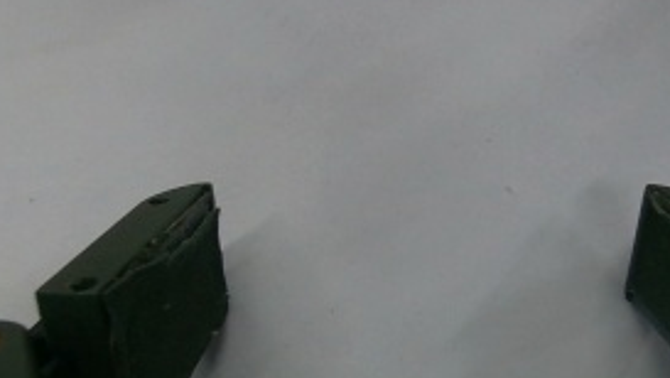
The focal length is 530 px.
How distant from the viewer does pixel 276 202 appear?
11.3cm

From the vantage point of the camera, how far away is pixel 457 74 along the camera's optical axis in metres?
0.127

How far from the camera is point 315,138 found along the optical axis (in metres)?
0.121

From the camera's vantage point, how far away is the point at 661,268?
0.079 m

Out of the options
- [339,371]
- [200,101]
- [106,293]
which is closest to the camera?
[106,293]

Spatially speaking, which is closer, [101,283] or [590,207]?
[101,283]

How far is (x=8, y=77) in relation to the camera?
0.135 metres

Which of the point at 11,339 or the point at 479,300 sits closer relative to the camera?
the point at 11,339

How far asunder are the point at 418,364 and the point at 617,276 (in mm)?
44

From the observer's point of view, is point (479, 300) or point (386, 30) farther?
point (386, 30)

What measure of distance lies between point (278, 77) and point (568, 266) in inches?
3.07

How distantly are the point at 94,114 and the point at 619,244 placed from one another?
11.8 centimetres

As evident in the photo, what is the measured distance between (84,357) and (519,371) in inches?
2.75

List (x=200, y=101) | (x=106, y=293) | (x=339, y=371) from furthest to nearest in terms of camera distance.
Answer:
(x=200, y=101) → (x=339, y=371) → (x=106, y=293)

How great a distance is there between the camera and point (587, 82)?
123mm

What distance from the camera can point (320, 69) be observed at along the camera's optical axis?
130mm

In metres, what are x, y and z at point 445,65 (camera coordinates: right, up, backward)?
(0.027, 0.030, -0.129)

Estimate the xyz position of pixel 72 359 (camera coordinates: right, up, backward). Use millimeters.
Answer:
(-31, -20, -65)

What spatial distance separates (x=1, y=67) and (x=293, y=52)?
2.72 inches

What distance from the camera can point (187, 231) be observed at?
82 millimetres

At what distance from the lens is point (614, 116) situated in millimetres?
118

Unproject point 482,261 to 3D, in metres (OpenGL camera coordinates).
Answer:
(0.029, -0.014, -0.103)

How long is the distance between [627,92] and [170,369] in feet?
0.372
